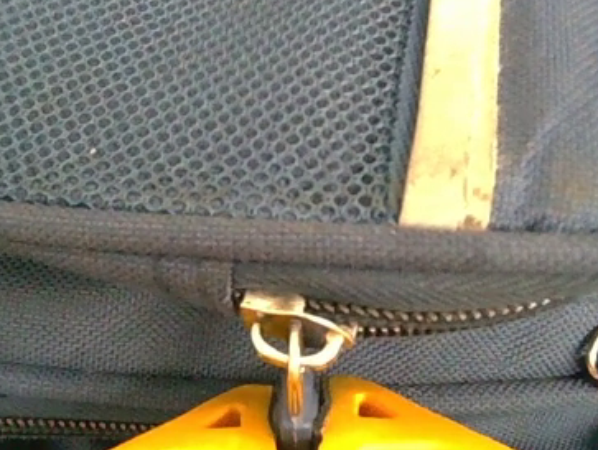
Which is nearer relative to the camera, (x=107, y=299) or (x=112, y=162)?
(x=112, y=162)

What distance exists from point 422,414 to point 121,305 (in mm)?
48

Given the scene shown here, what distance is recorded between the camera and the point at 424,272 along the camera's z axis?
73 mm

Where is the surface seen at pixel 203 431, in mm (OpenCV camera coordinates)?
(-11, 24, 77)

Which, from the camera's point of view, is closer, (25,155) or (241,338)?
(25,155)

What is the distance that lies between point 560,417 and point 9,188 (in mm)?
100

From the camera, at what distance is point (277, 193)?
74mm

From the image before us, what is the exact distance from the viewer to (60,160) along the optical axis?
0.250ft

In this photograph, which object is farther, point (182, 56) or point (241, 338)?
point (241, 338)

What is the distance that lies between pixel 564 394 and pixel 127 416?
7.3 centimetres

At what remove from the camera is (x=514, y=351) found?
111 mm

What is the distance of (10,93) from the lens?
0.259ft

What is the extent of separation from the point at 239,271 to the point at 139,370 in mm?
37

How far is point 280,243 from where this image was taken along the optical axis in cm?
7.1

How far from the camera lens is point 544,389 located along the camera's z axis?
0.113m

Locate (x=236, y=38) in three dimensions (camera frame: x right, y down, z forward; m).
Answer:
(-0.008, -0.025, 0.084)

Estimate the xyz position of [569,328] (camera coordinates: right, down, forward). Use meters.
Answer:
(0.047, 0.018, 0.113)

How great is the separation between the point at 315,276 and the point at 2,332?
0.174 feet

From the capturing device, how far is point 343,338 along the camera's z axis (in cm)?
7.9

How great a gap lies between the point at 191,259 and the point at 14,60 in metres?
0.037

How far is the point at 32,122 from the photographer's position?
7.8 centimetres
